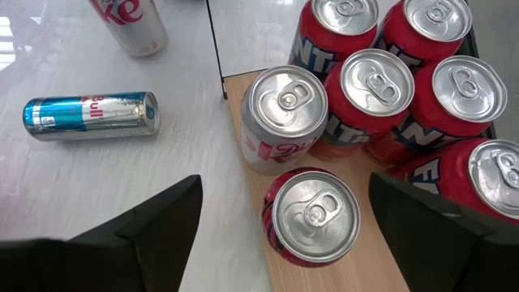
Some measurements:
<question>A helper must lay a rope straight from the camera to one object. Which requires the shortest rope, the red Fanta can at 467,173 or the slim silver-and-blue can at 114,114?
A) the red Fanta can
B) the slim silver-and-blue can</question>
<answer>A</answer>
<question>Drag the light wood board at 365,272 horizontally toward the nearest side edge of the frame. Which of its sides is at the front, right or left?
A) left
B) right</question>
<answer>B</answer>
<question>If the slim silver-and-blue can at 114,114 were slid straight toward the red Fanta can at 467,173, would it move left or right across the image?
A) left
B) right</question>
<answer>B</answer>
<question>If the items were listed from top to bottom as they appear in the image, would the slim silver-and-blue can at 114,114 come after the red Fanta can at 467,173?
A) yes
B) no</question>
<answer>B</answer>
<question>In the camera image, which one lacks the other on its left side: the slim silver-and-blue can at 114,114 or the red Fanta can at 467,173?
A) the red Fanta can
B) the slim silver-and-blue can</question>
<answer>B</answer>
